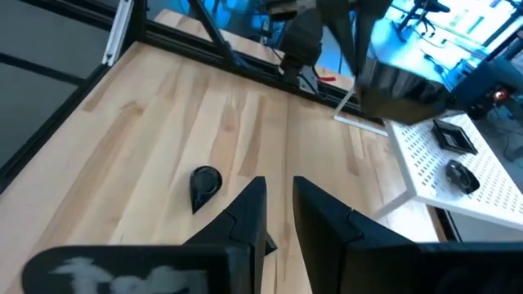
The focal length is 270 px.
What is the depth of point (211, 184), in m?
0.415
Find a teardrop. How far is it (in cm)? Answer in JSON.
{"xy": [204, 184], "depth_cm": 41.1}
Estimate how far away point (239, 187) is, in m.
0.442
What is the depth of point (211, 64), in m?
0.623
